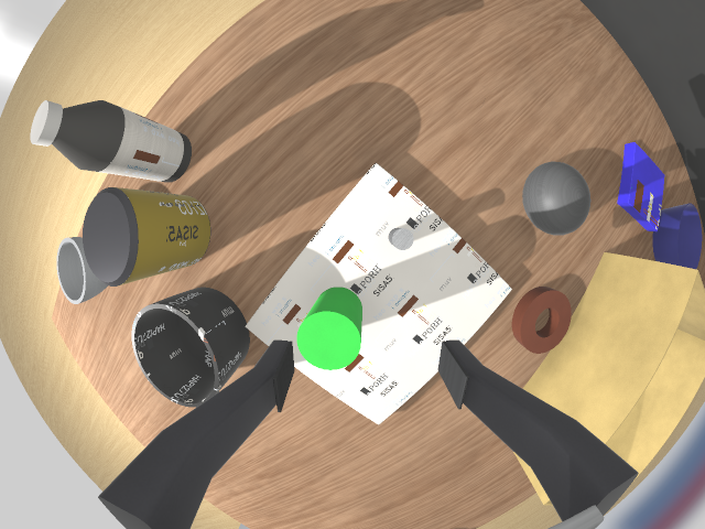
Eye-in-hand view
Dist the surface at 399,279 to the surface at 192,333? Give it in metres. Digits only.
0.228
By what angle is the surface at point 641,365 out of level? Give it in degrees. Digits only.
90
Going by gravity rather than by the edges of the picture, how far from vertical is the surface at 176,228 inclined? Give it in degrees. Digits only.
0
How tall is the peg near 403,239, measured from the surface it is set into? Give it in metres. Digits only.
0.034
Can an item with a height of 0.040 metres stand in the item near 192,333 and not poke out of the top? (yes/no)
yes
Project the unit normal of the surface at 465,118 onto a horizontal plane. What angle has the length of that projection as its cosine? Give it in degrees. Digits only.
90
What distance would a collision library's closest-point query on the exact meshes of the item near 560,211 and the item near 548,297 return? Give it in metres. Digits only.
0.056
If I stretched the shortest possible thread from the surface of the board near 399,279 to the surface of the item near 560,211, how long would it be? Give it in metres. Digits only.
0.057
